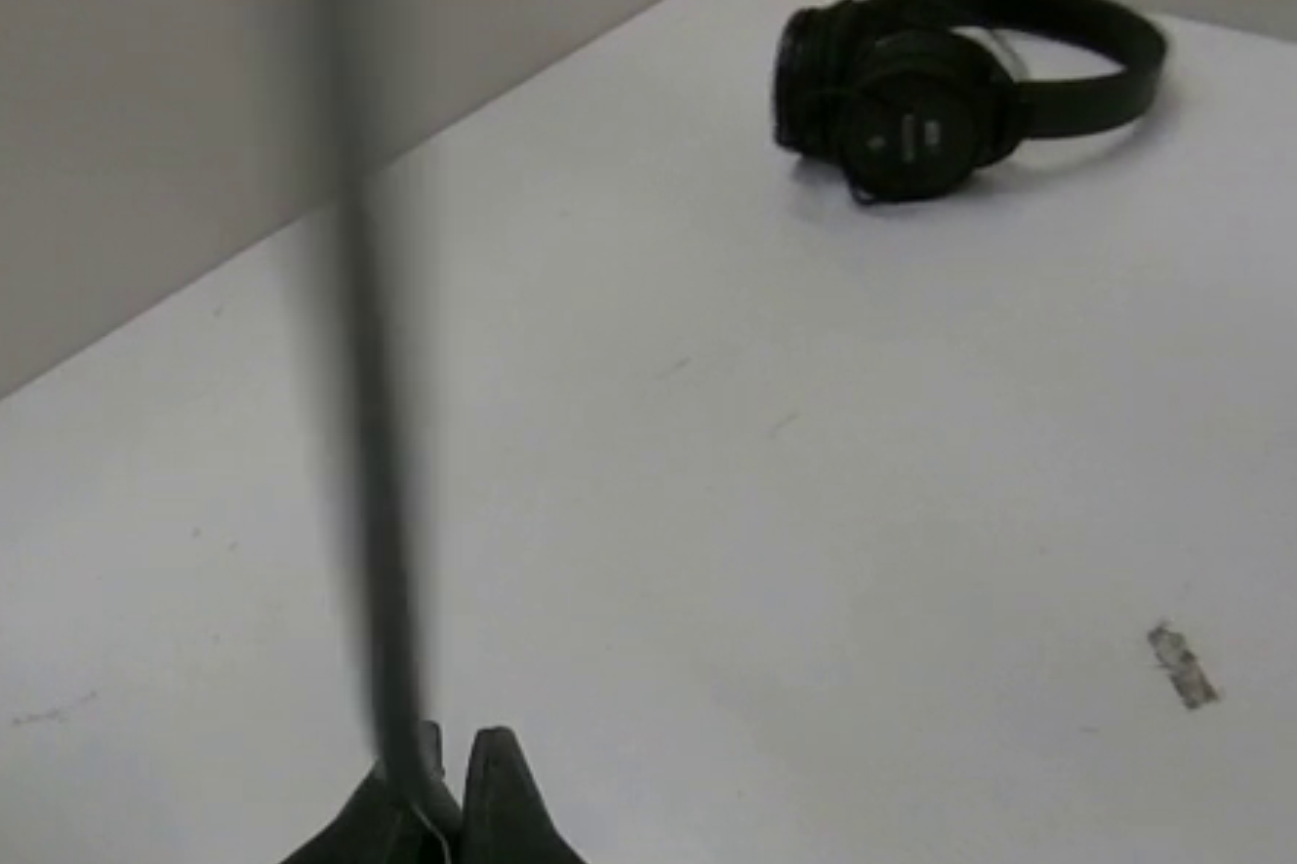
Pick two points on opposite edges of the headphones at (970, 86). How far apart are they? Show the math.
Actual size ≈ 16.5 cm
Opposite edges: (773, 104), (1161, 69)
Apparent size = sqrt((1161 - 773)^2 + (104 - 69)^2) = 390 px
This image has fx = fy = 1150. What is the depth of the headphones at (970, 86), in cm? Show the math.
Depth = focal length * actual size / apparent size = 1150 * 16.5 / 390 = 48.7 cm
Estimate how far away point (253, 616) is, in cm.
48.5
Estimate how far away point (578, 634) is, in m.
0.426
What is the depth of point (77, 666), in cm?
49.8
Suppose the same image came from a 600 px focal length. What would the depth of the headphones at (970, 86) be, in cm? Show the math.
Depth = focal length * actual size / apparent size = 600 * 16.5 / 390 = 25.4 cm
